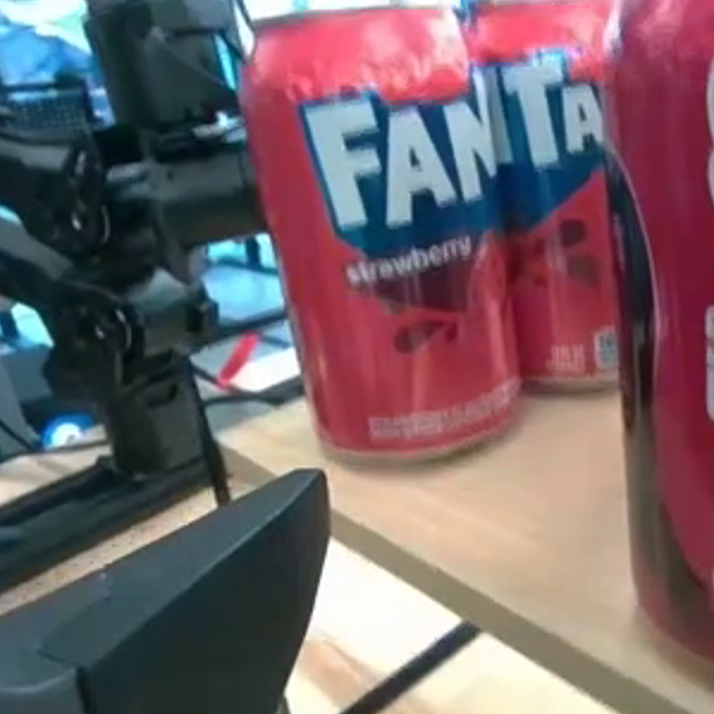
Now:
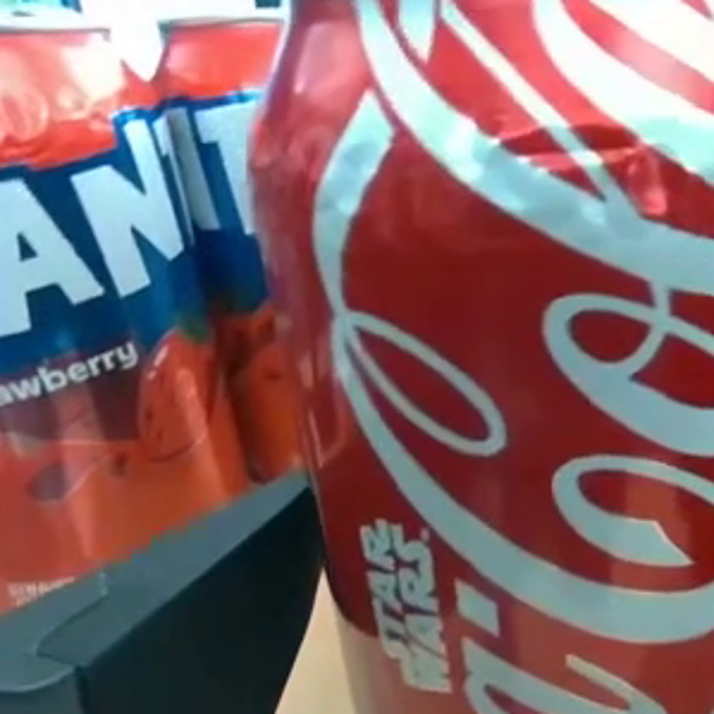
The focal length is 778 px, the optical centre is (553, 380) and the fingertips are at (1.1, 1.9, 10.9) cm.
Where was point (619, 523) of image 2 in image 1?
out of view
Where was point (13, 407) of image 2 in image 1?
[391, 279]
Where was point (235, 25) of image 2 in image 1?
[527, 2]
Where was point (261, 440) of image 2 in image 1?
[525, 337]
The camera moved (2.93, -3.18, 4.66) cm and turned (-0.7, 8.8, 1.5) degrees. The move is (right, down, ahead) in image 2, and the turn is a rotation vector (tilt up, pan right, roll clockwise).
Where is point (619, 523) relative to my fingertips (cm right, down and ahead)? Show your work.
Match in image 1: out of view, so can't triangulate
Depth by eye ~ 7.3 cm
Right of the camera = (x - centre x) * depth / focal length = (619 - 553) * 7.3 / 778 = 0.6 cm
Down from the camera = (y - centre y) * depth / focal length = (523 - 380) * 7.3 / 778 = 1.3 cm
Offset = (right, down, depth) - fingertips = (0.6, 1.3, 7.3) - (1.1, 1.9, 10.9) = (-0.5, -0.6, -3.6) cm
Between the fingers? maybe
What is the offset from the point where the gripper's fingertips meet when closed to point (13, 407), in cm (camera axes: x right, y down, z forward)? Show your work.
Match in image 1: (391, 279)
Lens distortion: small
With the camera's turn undone = (391, 279) rotated by (0.7, -8.8, -1.5) degrees = (258, 271)
Disparity in x = 258 - 13 = 245 px
Pixels from centre = 258 - 553 = -295 px
Depth = (focal length * move right - pixels from centre * move ahead) / disparity = (778 * 2.93 - (-295) * 4.66) / 245 = (2279.54 - (-1374.7)) / 245 = 3654.24 / 245 = 14.9 cm
Right of the camera ~ -10.5 cm
Down from the camera ~ 0.5 cm
Offset = (right, down, depth) - fingertips = (-10.5, 0.5, 14.9) - (1.1, 1.9, 10.9) = (-11.6, -1.4, 4.0) cm
Between the fingers? no
